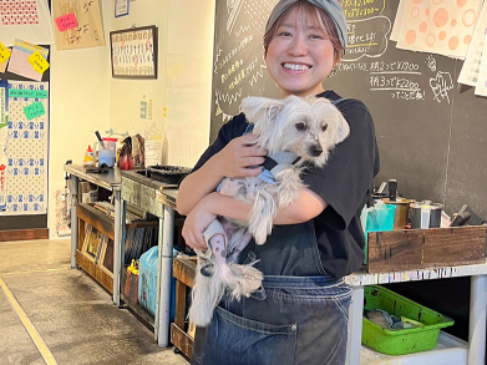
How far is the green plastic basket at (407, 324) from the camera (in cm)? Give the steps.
Edge pixels: (365, 287), (449, 326)
Actual size ≈ 35.5 cm
Size in the image = √((449 - 365)² + (326 - 287)²) = 93 px
Focal length ≈ 640 px
Depth = focal length · actual size / size in the image = 640 · 35.5 / 93 = 244.3 cm
